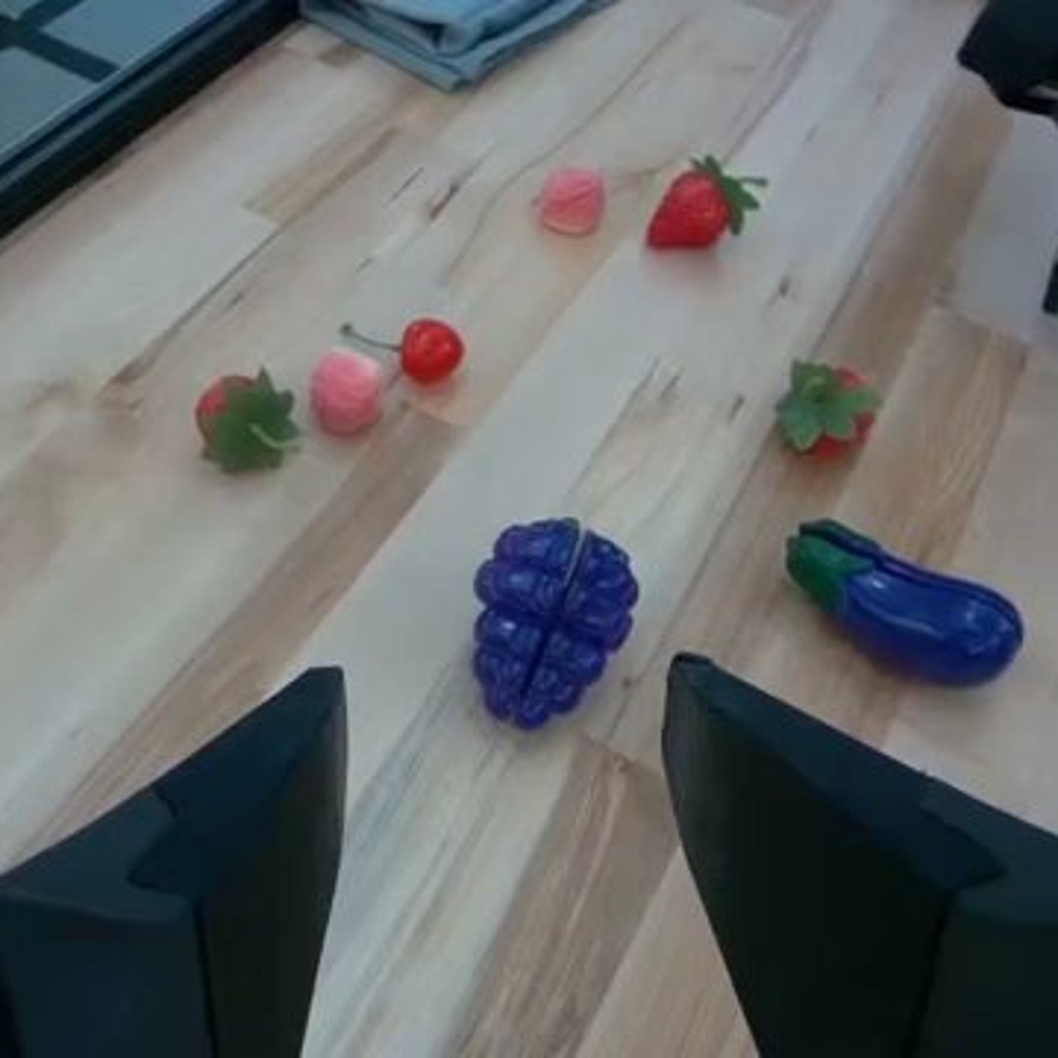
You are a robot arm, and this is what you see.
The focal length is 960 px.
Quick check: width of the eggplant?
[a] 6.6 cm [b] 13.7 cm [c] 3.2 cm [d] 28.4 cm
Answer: c
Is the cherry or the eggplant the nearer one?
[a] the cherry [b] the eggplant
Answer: b
